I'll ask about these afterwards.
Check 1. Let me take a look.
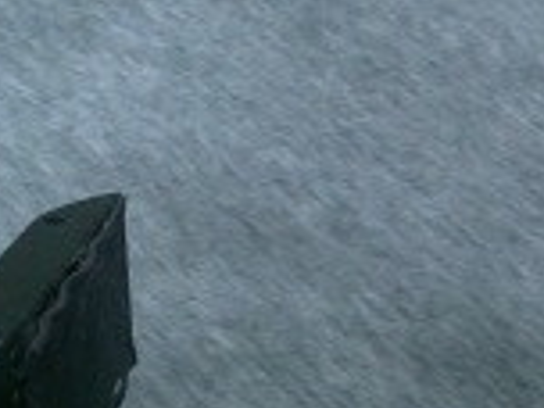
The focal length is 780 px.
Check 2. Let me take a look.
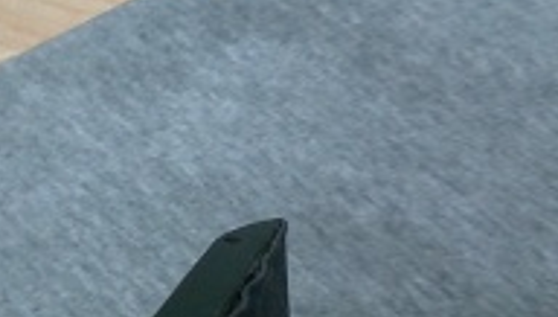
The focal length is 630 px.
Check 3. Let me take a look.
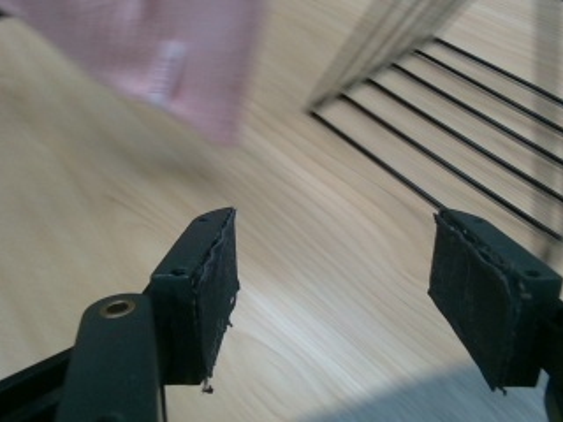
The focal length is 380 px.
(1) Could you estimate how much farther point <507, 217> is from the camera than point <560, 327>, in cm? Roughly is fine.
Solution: 17
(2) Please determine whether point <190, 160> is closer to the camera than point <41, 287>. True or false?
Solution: False.
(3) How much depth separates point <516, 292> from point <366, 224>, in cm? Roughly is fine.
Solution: 17
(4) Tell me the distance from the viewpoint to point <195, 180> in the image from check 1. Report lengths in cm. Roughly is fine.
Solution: 13
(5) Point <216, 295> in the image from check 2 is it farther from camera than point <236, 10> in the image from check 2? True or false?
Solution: False.
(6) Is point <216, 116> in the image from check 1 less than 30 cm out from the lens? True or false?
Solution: True.
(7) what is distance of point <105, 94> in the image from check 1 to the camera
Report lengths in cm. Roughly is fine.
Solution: 14
